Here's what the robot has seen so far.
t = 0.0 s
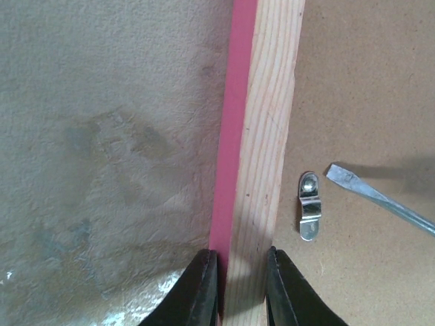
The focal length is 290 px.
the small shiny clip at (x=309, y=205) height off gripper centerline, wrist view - Up: 1.5 centimeters.
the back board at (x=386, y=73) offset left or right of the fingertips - Right: 5.2 centimeters.
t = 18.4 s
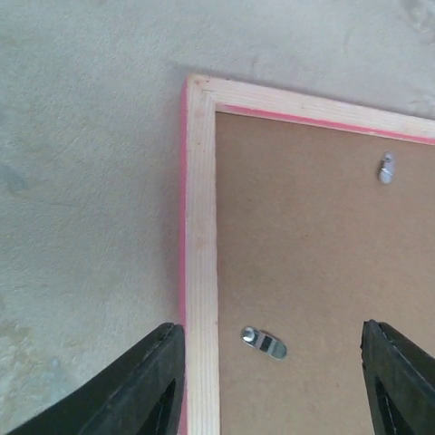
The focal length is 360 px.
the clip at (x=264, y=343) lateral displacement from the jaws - Left: 0.4 centimeters.
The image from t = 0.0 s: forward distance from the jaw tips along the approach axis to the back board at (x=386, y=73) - 3.7 centimeters.
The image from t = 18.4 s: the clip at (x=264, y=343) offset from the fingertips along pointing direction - 6.2 centimeters.
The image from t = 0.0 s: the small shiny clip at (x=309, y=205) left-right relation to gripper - Right.
